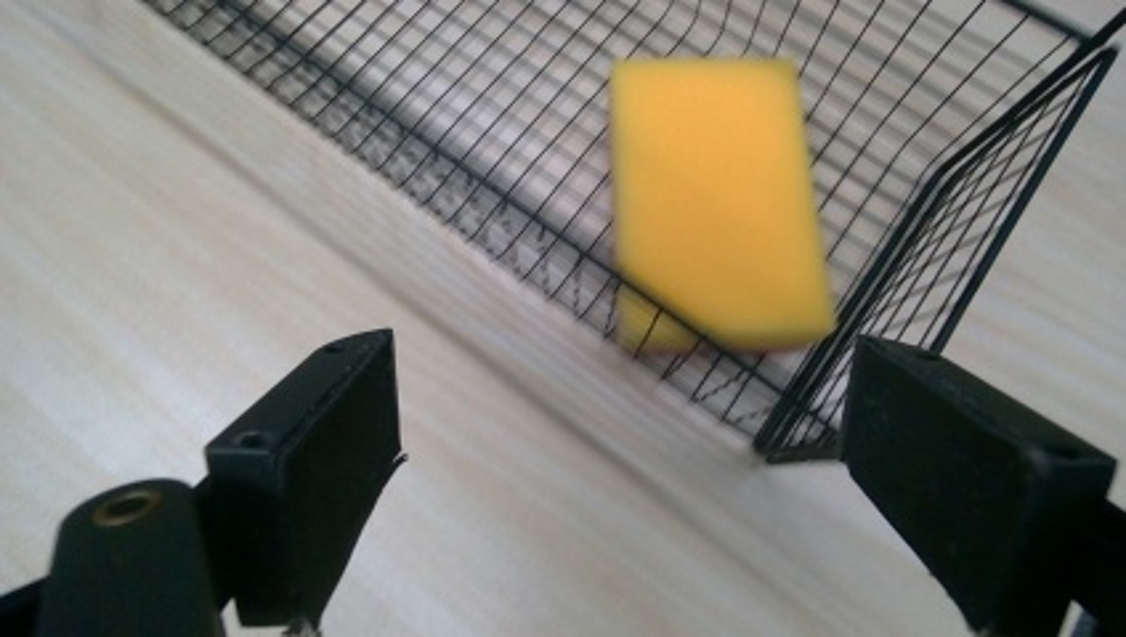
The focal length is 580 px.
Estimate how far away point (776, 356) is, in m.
0.218
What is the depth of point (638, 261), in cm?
19.1
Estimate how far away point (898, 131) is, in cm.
24.1
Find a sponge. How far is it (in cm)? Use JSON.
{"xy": [718, 200], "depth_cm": 19.7}
